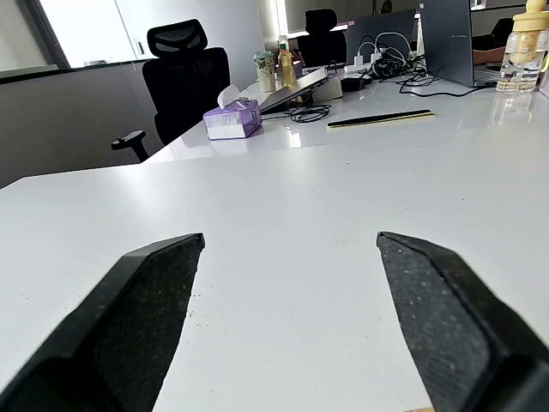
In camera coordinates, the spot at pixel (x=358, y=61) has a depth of 1.174 m.
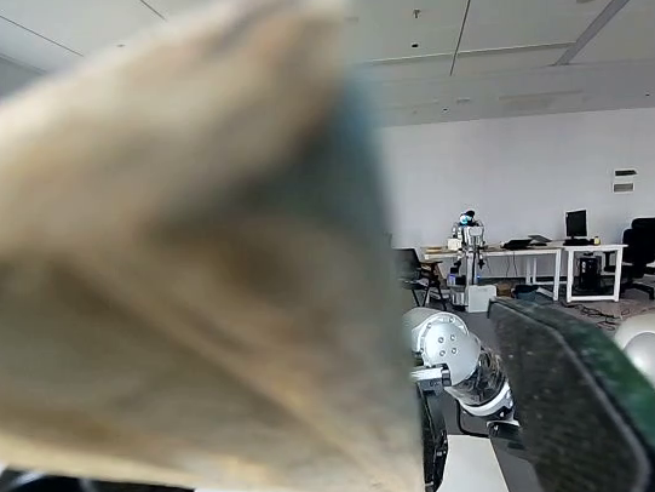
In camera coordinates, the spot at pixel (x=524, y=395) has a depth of 0.072 m.
